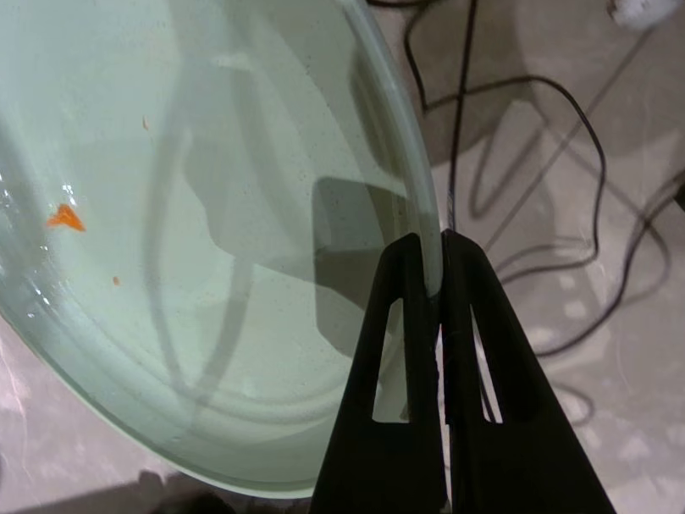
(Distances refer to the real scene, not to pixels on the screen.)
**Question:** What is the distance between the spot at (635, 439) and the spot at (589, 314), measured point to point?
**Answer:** approx. 6.6 inches

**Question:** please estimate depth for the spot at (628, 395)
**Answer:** approx. 22.1 inches

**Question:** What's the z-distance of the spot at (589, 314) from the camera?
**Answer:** approx. 21.0 inches

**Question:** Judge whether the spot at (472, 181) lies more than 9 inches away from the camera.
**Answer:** yep

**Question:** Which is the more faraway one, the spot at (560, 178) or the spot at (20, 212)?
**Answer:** the spot at (560, 178)

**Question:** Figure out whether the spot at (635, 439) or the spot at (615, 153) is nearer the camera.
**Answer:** the spot at (615, 153)

